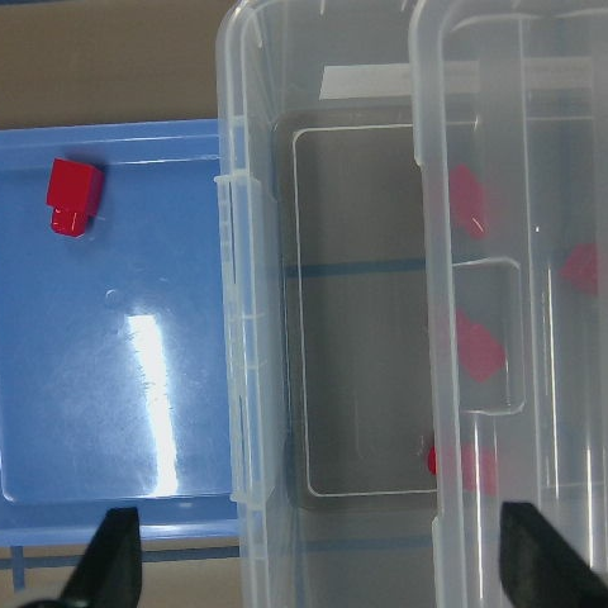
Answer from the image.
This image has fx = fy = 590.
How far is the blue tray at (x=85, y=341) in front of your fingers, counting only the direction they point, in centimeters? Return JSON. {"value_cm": 33.6}
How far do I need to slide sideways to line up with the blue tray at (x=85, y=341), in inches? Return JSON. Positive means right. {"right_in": -6.8}
